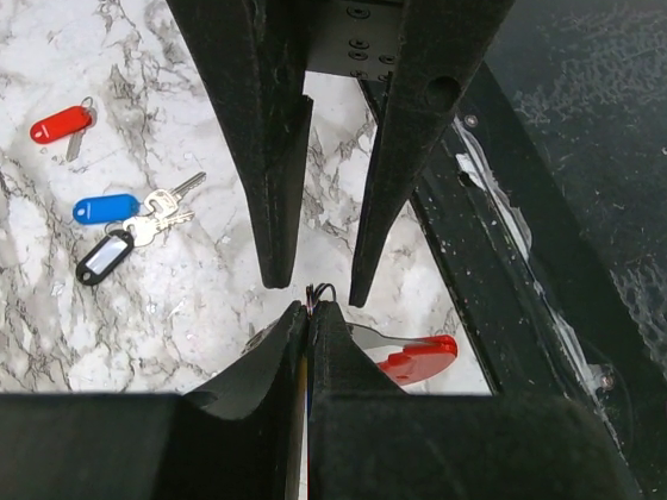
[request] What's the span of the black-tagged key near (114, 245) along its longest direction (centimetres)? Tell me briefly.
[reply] Estimated 4.9 centimeters.
